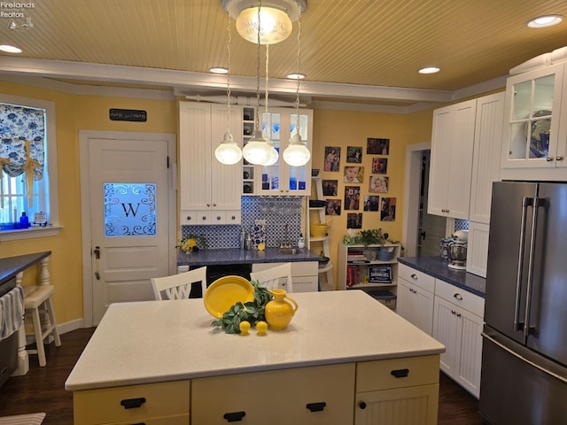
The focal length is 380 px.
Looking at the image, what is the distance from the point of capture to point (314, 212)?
4668 millimetres

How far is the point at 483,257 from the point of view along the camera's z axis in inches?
121

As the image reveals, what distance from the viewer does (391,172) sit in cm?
487

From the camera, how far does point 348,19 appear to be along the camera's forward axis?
223 centimetres

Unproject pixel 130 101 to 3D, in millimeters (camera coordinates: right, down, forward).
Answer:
(-1675, -1219, 4145)

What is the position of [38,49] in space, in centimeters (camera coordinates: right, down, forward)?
(-184, -123, 284)

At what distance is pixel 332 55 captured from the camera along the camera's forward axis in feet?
9.50

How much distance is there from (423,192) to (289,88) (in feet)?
7.89

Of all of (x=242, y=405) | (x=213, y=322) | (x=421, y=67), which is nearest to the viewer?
(x=242, y=405)

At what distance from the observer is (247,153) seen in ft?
6.23

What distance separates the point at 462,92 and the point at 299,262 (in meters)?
2.43

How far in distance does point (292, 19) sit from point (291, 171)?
2.19 metres

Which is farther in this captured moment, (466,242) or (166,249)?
(166,249)

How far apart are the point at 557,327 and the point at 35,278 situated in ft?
14.2

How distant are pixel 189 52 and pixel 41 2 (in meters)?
1.02

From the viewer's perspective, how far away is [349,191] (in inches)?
188

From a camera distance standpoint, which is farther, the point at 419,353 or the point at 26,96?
the point at 26,96

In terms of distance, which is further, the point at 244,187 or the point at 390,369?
the point at 244,187

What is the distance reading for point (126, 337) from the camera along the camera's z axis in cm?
194

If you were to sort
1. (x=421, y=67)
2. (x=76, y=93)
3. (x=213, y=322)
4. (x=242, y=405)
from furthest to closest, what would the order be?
(x=76, y=93), (x=421, y=67), (x=213, y=322), (x=242, y=405)

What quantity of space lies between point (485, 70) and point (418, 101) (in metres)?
0.86

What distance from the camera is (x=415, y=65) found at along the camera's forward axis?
3.09 meters

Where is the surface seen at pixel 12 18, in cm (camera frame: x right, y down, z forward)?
(-161, -116, 225)
